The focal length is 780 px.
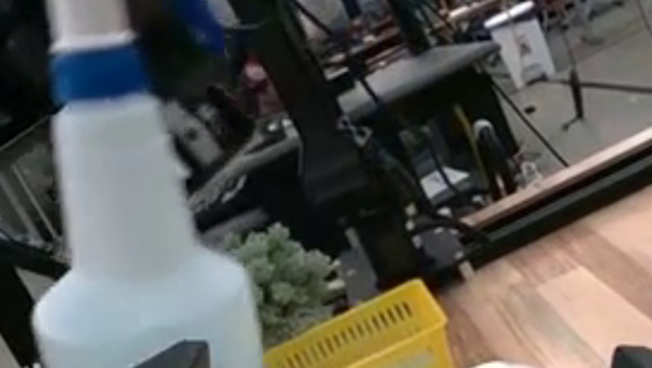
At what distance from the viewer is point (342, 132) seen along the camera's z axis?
707 mm

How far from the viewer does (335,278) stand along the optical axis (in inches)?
30.48

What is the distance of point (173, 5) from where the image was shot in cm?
33.5

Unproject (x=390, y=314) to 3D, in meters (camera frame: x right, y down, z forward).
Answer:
(0.053, 0.106, 0.626)

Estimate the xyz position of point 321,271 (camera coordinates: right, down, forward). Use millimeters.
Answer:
(-4, 77, 681)

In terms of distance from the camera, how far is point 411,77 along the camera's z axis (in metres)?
1.225

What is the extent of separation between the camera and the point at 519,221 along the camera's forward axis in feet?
2.550

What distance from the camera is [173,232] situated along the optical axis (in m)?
0.248

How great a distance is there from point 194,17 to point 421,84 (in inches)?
33.95

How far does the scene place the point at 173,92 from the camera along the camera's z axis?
0.351 m

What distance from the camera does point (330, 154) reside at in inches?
28.07

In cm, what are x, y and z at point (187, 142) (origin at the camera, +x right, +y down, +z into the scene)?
(-6.4, -1.9, 36.4)

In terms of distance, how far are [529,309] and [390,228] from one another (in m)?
0.175

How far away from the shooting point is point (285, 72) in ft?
2.295
